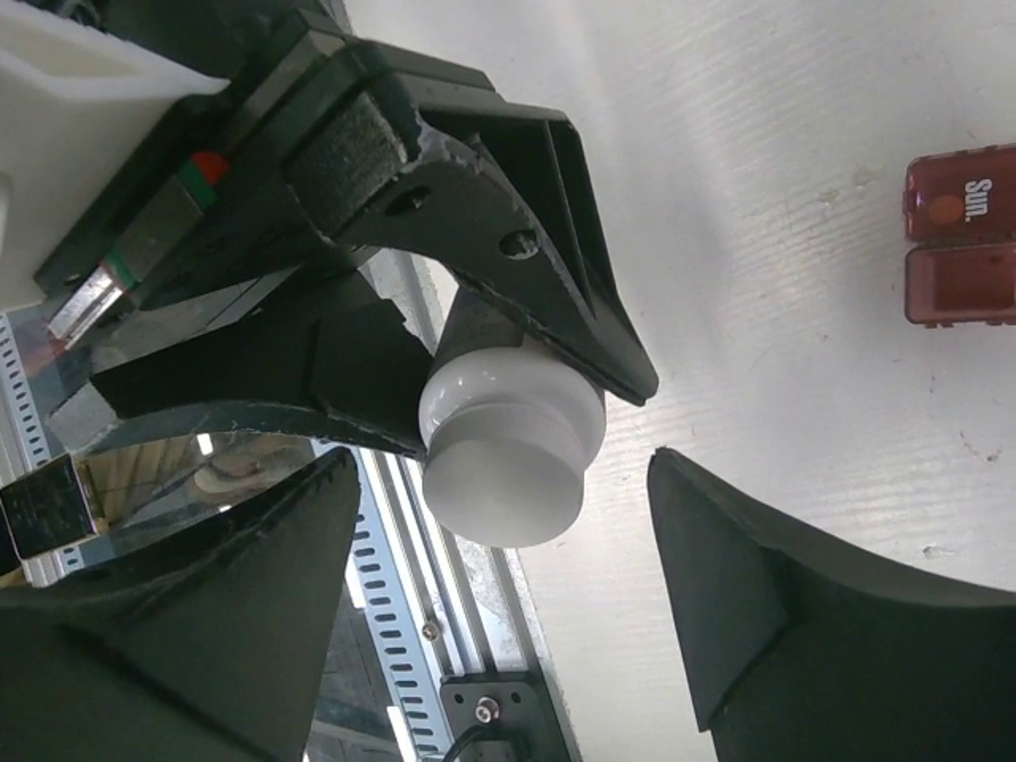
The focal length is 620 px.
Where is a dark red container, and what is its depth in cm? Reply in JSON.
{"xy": [961, 194], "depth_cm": 20.3}
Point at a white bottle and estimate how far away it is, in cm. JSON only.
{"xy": [513, 421], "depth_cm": 14.1}
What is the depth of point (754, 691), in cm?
8.6
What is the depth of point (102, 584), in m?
0.068
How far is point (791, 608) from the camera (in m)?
0.075
